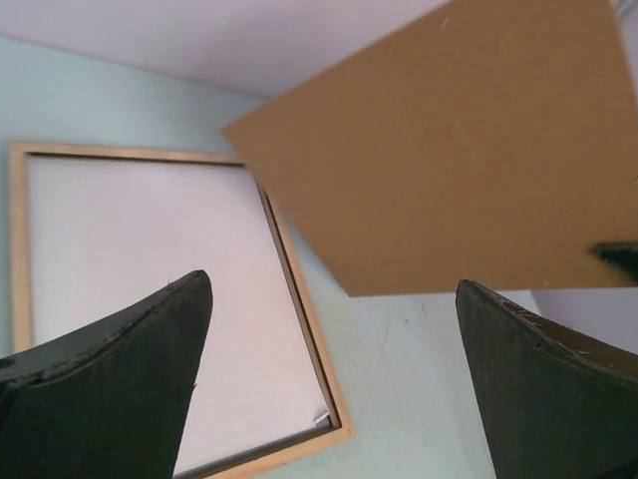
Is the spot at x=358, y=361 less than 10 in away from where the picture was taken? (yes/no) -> No
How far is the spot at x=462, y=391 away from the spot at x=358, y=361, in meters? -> About 0.190 m, straight-line.
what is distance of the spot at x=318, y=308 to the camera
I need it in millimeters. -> About 620 mm.
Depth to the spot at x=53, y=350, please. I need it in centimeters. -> 8.5 cm or so.
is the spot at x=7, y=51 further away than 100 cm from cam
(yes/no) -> No
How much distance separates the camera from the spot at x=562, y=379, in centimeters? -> The camera is 7.7 cm from the spot at x=562, y=379.
